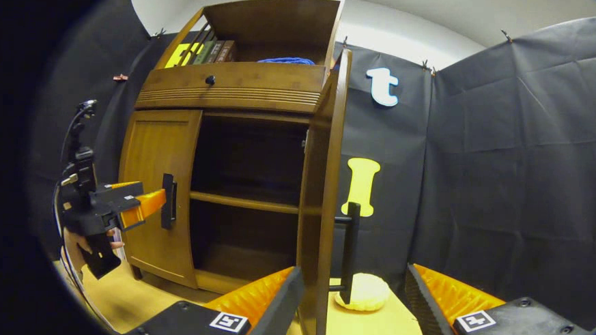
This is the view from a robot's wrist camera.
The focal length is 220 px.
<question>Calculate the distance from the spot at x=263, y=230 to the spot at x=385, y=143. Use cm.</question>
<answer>roughly 77.5 cm</answer>
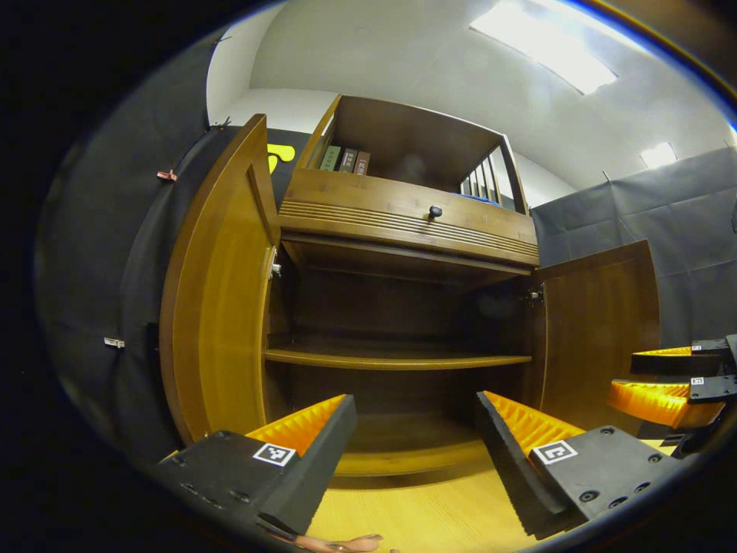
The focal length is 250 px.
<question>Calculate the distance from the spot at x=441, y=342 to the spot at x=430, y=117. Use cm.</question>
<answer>roughly 87.6 cm</answer>
